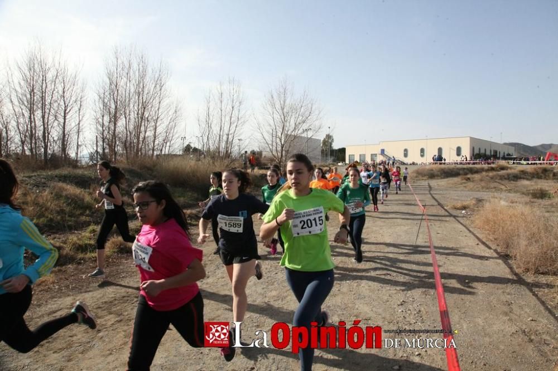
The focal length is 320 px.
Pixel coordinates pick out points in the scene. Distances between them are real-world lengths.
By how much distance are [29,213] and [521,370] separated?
11.5m

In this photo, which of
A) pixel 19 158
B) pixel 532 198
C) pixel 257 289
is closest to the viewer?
pixel 257 289

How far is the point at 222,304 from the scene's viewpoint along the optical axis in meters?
4.82

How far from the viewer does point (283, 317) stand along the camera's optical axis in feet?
14.1

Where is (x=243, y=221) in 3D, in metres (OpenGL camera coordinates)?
(-0.44, -0.44, -3.97)

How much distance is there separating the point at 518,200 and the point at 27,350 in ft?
56.7

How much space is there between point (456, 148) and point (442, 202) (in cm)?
6616

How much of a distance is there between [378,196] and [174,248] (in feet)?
61.3

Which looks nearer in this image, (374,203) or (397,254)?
(397,254)

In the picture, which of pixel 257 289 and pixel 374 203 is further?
pixel 374 203

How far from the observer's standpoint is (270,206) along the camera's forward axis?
3.32 m

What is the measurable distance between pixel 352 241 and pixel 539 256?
3218 millimetres

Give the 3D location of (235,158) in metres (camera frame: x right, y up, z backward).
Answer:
(-3.24, 2.00, -23.94)

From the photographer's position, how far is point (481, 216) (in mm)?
9555

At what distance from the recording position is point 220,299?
197 inches

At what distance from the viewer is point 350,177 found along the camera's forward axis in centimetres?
670

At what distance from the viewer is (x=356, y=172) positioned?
6.71 metres

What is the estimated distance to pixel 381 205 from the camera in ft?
51.1

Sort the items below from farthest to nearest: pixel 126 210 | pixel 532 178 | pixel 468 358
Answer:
pixel 532 178
pixel 126 210
pixel 468 358

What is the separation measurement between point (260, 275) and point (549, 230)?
606 cm

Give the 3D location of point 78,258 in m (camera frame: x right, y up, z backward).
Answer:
(-4.48, -1.64, -7.23)

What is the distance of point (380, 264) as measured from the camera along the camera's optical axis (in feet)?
21.3

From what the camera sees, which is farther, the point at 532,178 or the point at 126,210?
the point at 532,178
